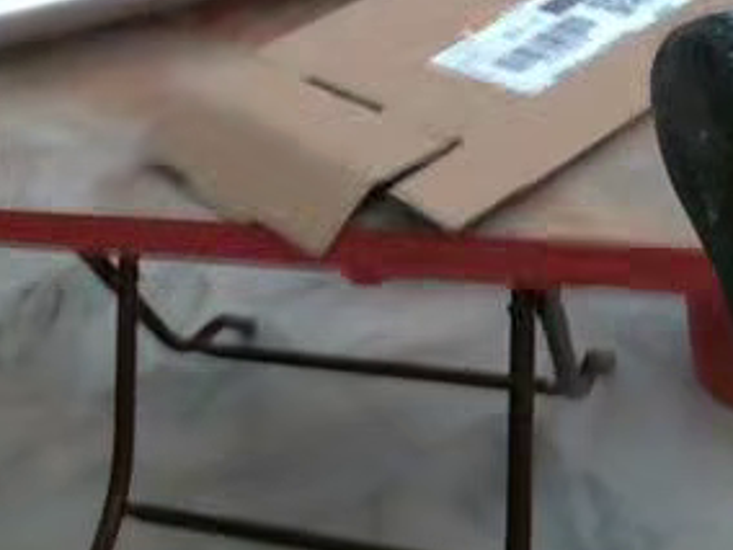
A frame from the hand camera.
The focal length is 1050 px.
Q1. Farther one, the spot at pixel (700, 86) or the spot at pixel (321, 19)?
A1. the spot at pixel (321, 19)

Q2. Of the spot at pixel (153, 1) and the spot at pixel (336, 192), which sits deeper in the scene?
A2. the spot at pixel (153, 1)

Q3. Checking: how far is the spot at pixel (700, 86) from the spot at pixel (153, 1)? Roughly is fine.
A3. approximately 39cm

Q4. What is the distance between the camera and the spot at pixel (207, 179)? Roughly is fine.
A4. approximately 32cm

Q5. Of the spot at pixel (517, 228) and the spot at pixel (228, 42), which has the smaller depth?
A5. the spot at pixel (517, 228)

